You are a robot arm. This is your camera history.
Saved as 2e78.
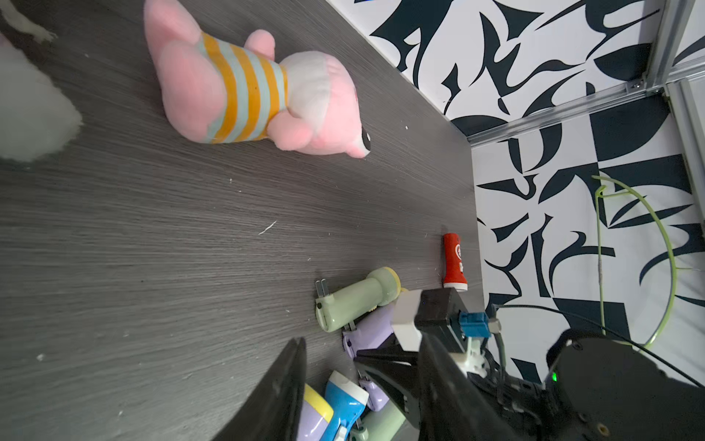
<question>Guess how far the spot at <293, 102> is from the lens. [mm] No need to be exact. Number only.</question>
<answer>214</answer>
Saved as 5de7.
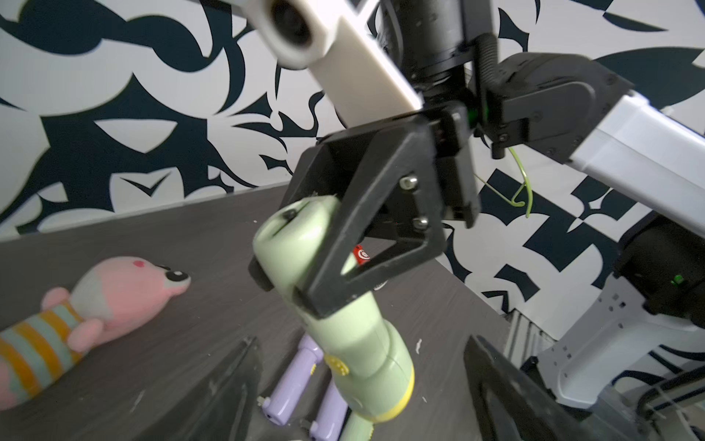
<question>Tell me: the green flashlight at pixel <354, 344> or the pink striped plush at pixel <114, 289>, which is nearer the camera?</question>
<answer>green flashlight</answer>
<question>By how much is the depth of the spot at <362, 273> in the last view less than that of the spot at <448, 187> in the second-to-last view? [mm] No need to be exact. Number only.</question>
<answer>534</answer>
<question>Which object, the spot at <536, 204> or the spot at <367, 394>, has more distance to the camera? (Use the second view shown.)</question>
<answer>spot at <536, 204></answer>
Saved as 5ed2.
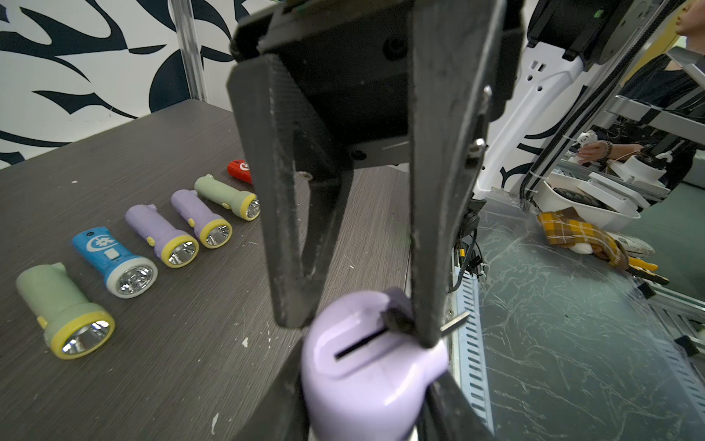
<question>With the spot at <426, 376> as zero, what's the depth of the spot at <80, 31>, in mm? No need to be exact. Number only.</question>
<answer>429</answer>
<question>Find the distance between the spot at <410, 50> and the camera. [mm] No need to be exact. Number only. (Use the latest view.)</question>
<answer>60</answer>
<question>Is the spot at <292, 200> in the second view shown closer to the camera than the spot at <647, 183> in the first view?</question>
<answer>yes</answer>
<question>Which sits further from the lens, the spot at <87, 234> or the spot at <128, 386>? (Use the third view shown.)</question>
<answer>spot at <87, 234></answer>
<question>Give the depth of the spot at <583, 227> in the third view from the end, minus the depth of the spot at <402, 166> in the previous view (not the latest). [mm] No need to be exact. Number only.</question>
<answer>552</answer>
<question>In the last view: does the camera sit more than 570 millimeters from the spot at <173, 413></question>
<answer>no</answer>
